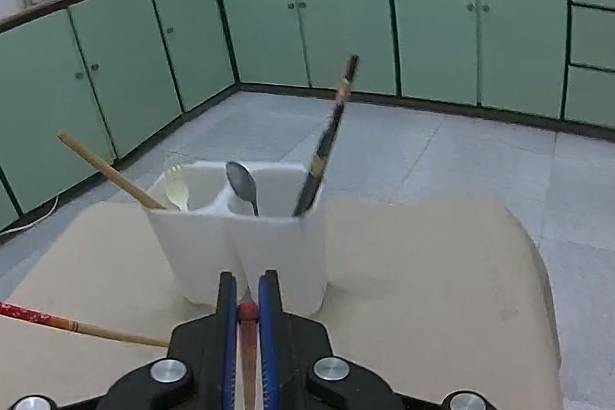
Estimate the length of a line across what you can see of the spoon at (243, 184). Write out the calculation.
Physical span ~ 4.2 cm
Edges: (227, 163), (257, 203)
Apparent span = sqrt((257 - 227)**2 + (203 - 163)**2) = 50 px
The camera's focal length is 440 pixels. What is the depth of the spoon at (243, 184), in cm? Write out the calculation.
Distance = focal length * physical span / apparent span = 440 * 4.2 / 50 = 37.0 cm
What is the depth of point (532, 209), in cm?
113.7
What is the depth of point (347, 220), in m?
0.491
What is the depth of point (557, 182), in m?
1.206
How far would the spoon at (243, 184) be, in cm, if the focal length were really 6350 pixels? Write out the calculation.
Distance = focal length * physical span / apparent span = 6350 * 4.2 / 50 = 533.4 cm
